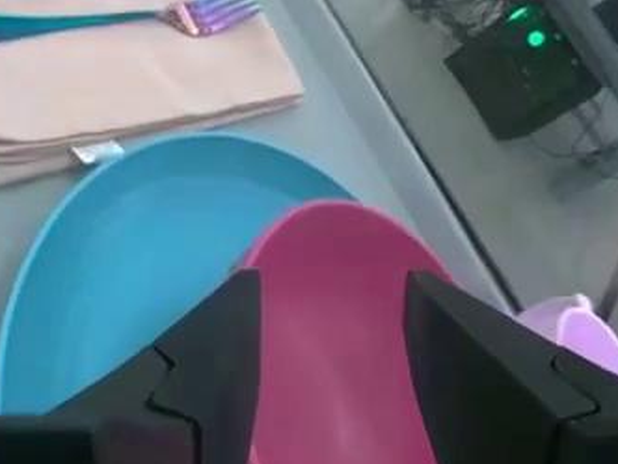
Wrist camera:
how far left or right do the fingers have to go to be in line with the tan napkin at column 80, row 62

left: 108 millimeters

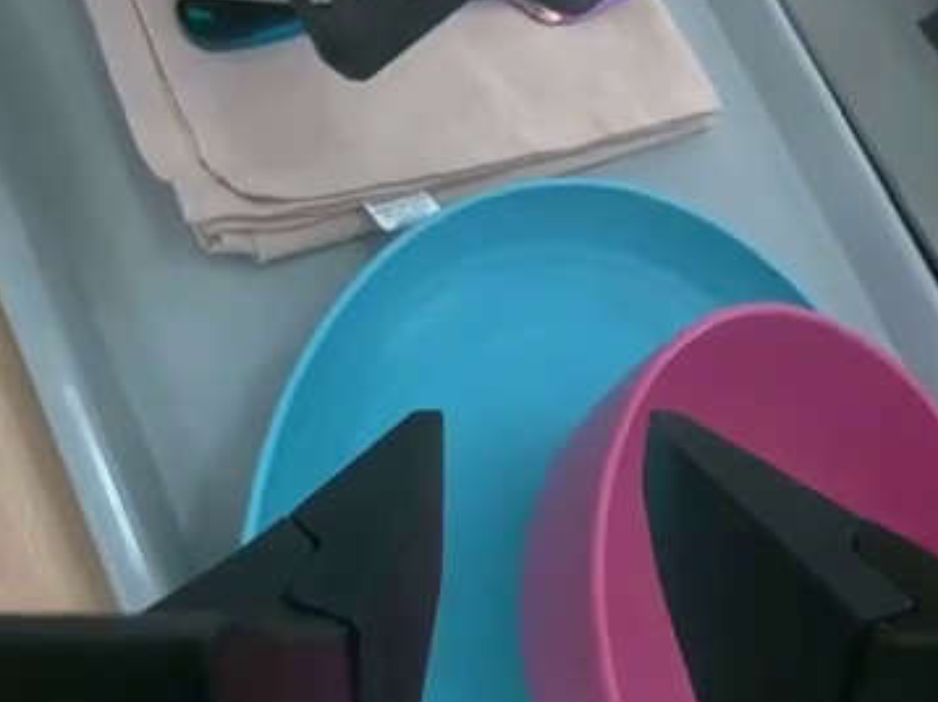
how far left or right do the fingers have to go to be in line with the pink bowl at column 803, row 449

right: 87 millimeters

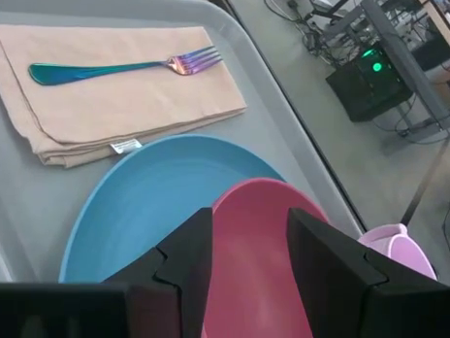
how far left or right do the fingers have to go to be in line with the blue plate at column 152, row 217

left: 63 millimeters

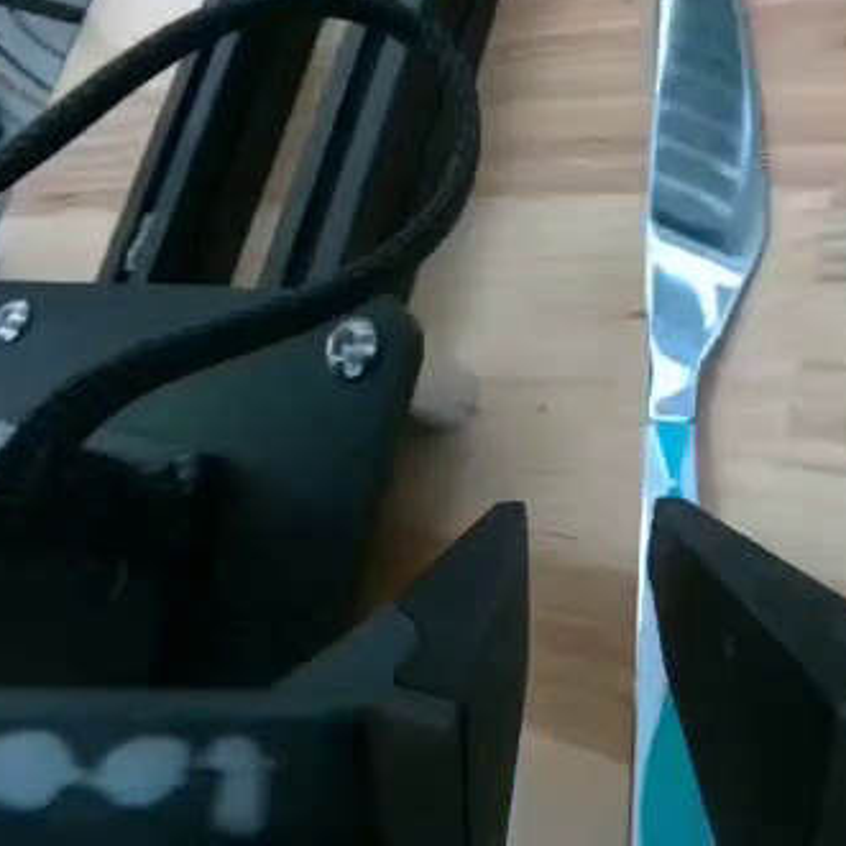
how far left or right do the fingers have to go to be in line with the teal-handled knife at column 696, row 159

right: 19 millimeters

